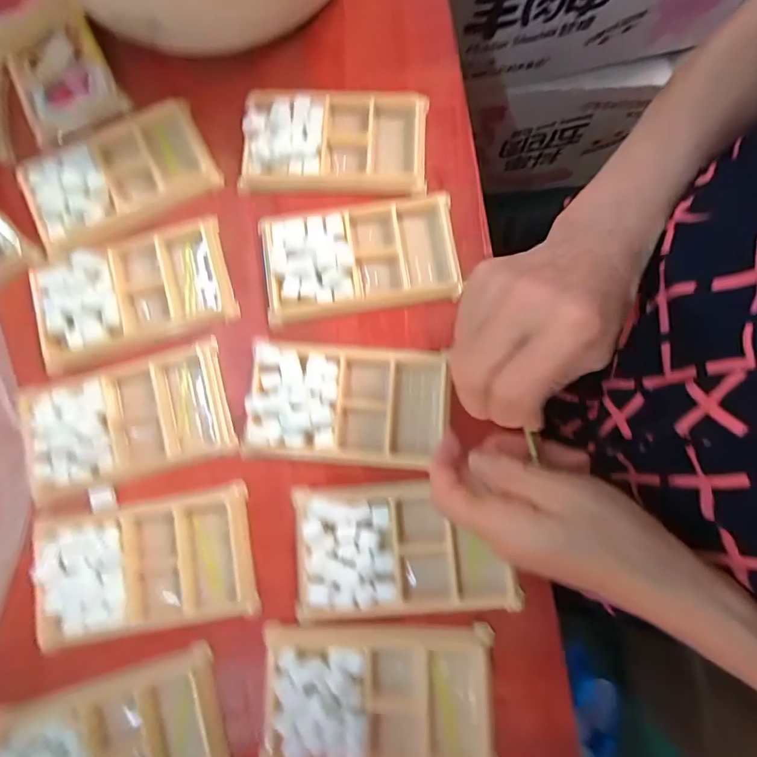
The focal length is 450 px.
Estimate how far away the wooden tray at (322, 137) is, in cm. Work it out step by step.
Endpoints: (242, 140), (425, 144)
Real size ≈ 13.4 cm
Size in pixels = √((425 − 242)² + (144 − 140)²) = 183 px
Depth = focal length × real size ÷ size in pixels = 450 × 13.4 ÷ 183 = 33.0 cm
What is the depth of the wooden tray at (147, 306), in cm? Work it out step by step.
Endpoints: (36, 322), (228, 270)
Real size ≈ 13.8 cm
Size in pixels = √((228 − 36)² + (322 − 270)²) = 199 px
Depth = focal length × real size ÷ size in pixels = 450 × 13.8 ÷ 199 = 31.2 cm
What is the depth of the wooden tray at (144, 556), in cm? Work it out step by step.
Endpoints: (32, 584), (251, 545)
Real size ≈ 14.0 cm
Size in pixels = √((251 − 32)² + (584 − 545)²) = 222 px
Depth = focal length × real size ÷ size in pixels = 450 × 14.0 ÷ 222 = 28.4 cm
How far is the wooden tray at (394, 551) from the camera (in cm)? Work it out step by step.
Endpoints: (297, 581), (515, 570)
Real size ≈ 13.6 cm
Size in pixels = √((515 − 297)² + (581 − 570)²) = 218 px
Depth = focal length × real size ÷ size in pixels = 450 × 13.6 ÷ 218 = 28.1 cm
